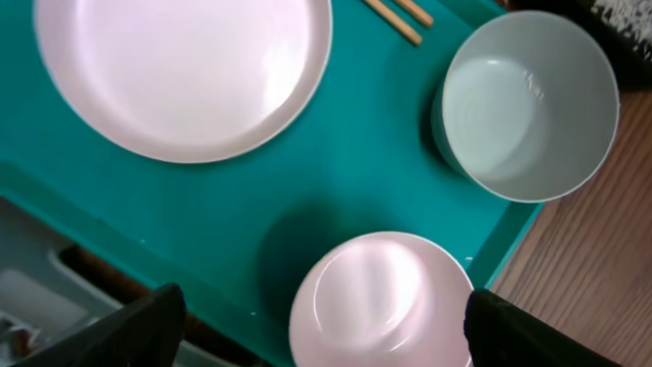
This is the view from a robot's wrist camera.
Q: Width across the small cup at column 526, row 105, please. (Unit: mm) Just the number.
A: 115
